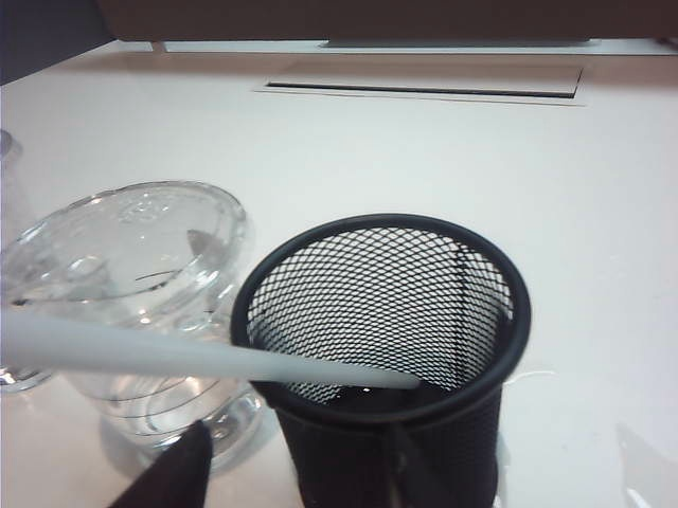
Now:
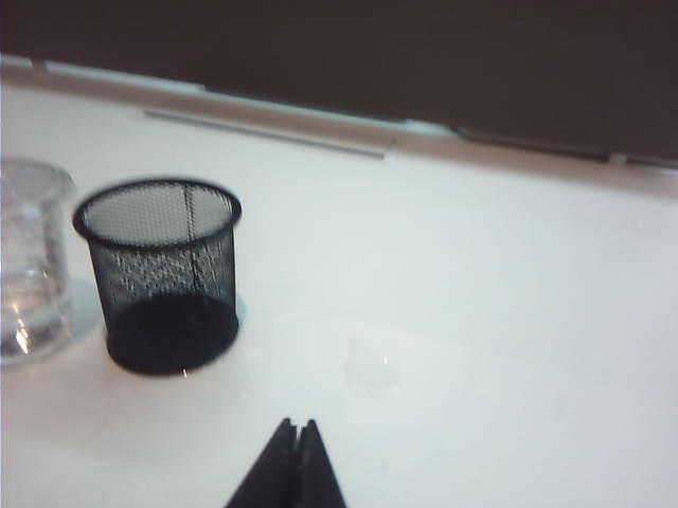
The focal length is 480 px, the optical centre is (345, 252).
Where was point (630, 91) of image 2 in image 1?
out of view
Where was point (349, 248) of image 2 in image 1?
[564, 245]
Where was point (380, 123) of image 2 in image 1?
[554, 49]
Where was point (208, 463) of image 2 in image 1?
out of view
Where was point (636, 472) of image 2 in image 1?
out of view
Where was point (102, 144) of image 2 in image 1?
[226, 129]
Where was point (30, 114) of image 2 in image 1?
[152, 104]
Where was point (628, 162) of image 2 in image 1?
out of view
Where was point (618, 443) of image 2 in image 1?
out of view
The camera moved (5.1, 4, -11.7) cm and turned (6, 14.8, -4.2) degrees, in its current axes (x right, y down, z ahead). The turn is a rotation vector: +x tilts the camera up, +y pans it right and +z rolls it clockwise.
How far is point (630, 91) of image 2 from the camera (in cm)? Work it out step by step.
Same point in image 1: out of view, so can't triangulate
Estimated depth ≈ 63.5 cm
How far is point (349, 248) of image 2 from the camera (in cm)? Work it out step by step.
Same point in image 1: (564, 245)
Lens distortion: small
Corrected for the turn = (564, 245) rotated by (-6, -14.8, 4.2) degrees = (426, 305)
Shift in x = 426 - 349 = 77 px
Pixels from centre = 426 - 345 = 81 px
Depth = (focal length * move right - pixels from centre * move ahead) / shift = (480 * 5.1 - 81 * (-11.7)) / 77 = (2448 - (-947.7)) / 77 = 3395.7 / 77 = 44.1 cm
